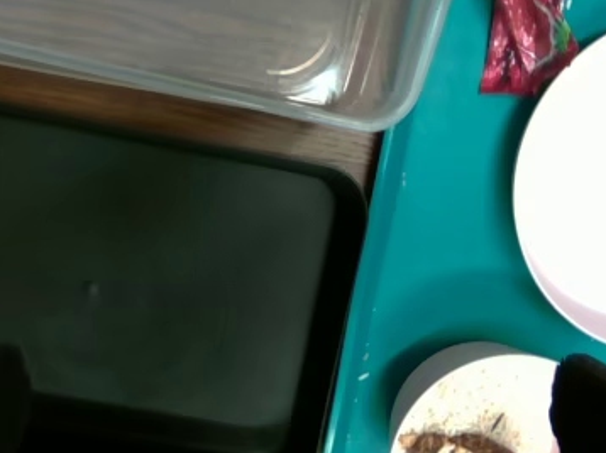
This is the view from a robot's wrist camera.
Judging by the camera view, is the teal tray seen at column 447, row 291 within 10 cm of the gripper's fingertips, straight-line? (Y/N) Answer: N.
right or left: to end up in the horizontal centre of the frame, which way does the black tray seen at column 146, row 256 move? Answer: Right.
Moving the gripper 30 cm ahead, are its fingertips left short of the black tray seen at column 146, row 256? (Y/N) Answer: N.
